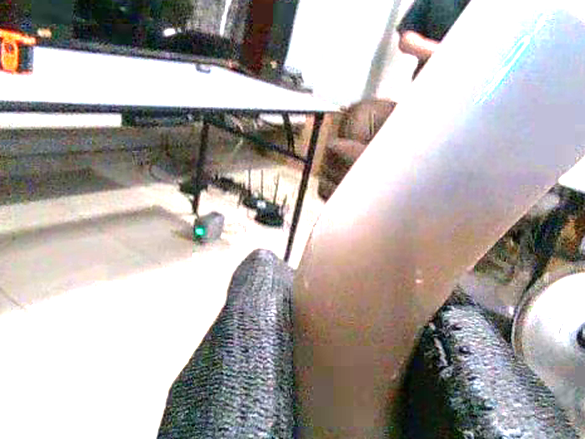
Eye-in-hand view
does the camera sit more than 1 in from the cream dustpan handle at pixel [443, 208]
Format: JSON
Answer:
{"estimate": true}
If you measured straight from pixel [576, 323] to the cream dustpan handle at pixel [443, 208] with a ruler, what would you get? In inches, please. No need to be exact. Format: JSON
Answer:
{"estimate_in": 58}
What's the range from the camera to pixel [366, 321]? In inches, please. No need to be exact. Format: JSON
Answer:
{"estimate_in": 3}
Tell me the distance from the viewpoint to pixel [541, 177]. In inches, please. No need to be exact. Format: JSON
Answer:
{"estimate_in": 3}
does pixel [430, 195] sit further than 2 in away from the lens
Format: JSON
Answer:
{"estimate": true}
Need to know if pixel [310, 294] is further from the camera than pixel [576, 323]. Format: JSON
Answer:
{"estimate": false}
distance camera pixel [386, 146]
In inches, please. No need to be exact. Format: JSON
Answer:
{"estimate_in": 3}
